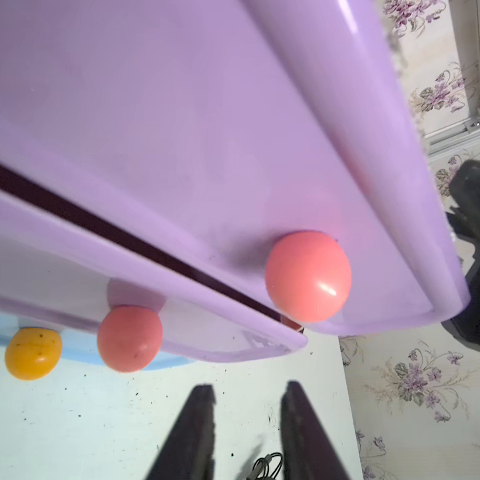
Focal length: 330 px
Aiming the tool tip at the pink knob at (309, 284) without moving forward requires 1 centimeter to the right and 4 centimeters up.
